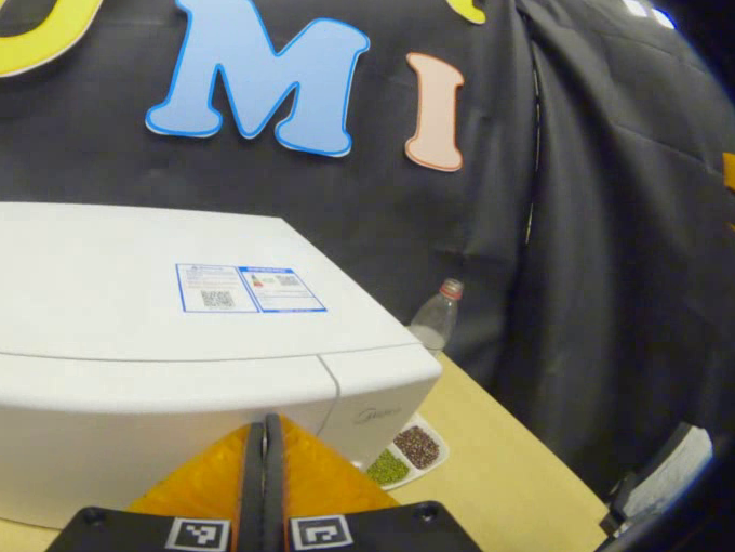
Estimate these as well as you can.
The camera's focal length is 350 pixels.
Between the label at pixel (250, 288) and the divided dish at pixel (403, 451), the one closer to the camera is the label.
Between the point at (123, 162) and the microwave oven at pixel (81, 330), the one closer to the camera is the microwave oven at pixel (81, 330).
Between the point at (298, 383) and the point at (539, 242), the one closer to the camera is the point at (298, 383).
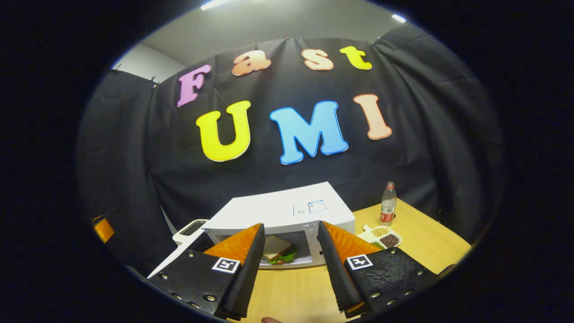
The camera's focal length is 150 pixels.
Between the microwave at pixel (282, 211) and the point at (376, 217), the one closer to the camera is the microwave at pixel (282, 211).
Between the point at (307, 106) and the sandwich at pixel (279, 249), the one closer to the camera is the sandwich at pixel (279, 249).
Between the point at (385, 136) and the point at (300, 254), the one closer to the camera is the point at (300, 254).
